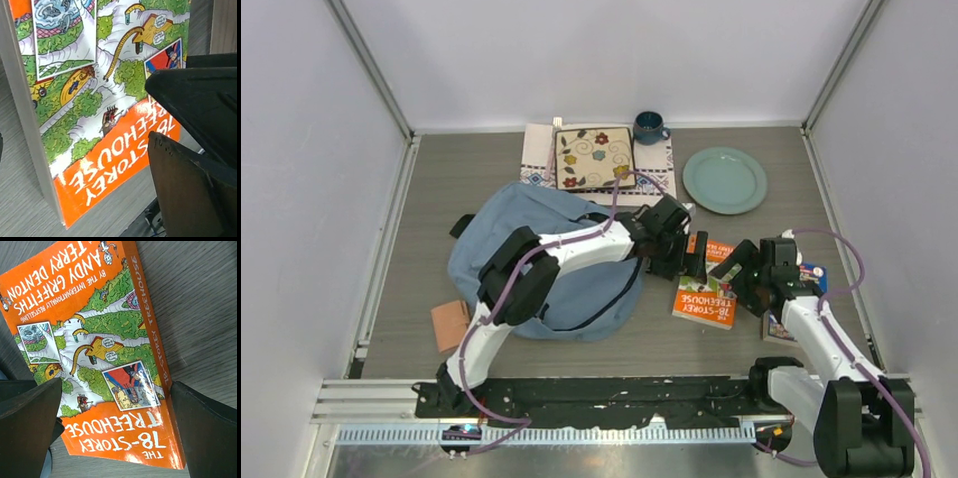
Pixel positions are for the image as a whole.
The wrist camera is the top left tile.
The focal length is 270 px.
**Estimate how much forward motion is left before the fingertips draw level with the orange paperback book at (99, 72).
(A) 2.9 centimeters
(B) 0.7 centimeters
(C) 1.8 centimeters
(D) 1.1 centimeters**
(A) 2.9 centimeters

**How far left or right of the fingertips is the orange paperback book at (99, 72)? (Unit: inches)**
0.6 inches to the right

